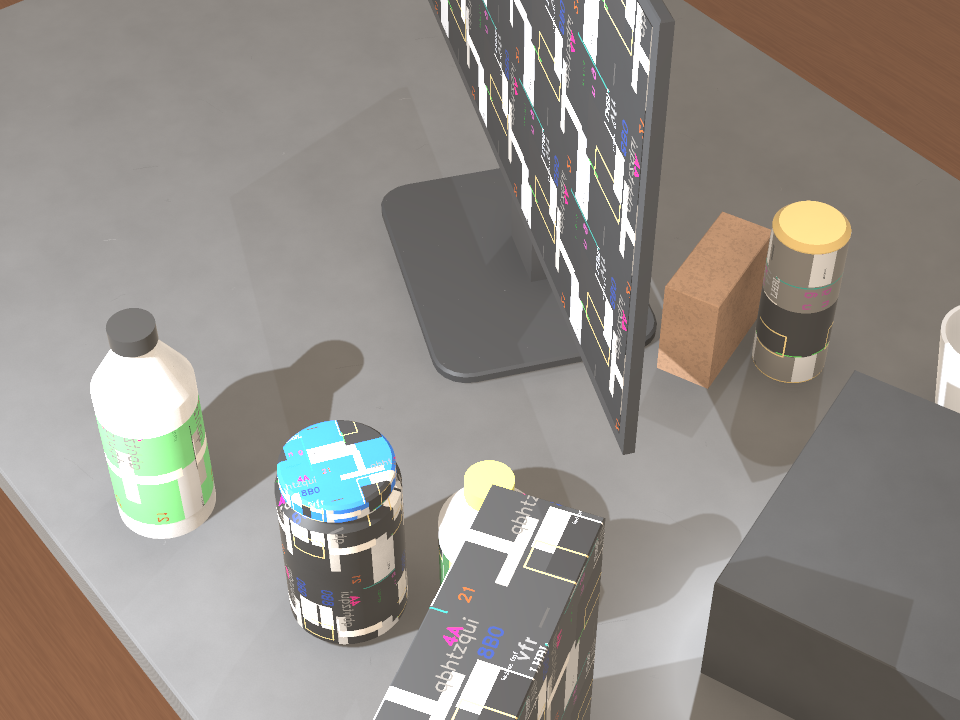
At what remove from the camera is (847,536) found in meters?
1.027

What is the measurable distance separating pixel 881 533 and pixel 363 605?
12.42 inches

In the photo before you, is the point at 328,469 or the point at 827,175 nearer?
the point at 328,469

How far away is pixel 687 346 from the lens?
4.005ft

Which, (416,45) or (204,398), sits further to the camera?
(416,45)

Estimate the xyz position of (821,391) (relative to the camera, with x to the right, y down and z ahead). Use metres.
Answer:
(0.245, 0.023, 1.237)

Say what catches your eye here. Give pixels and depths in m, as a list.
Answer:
- monitor (568,187): 1.095 m
- can (800,290): 1.172 m

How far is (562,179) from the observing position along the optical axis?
110.6 cm

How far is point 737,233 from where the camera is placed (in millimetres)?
1231

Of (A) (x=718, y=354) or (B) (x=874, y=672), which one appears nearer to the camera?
(B) (x=874, y=672)

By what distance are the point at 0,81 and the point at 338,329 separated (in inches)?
17.15

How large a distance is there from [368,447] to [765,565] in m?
0.244

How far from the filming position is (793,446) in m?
1.201

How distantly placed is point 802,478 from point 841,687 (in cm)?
13.1

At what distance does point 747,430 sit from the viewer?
1211 millimetres

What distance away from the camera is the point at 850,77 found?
2.602 m

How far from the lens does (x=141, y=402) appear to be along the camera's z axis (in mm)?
1059

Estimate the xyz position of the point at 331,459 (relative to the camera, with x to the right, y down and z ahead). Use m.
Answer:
(-0.087, 0.059, 1.014)
